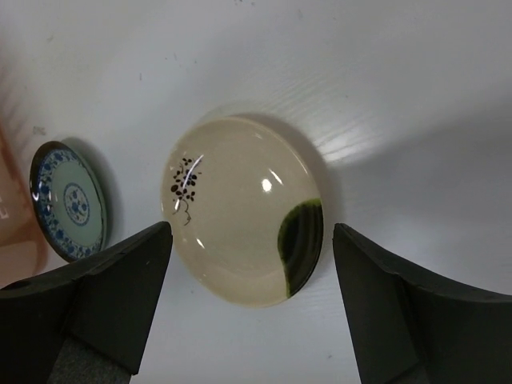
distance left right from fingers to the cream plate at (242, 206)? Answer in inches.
Left: 0.4 inches
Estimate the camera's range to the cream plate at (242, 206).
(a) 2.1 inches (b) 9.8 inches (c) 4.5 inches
b
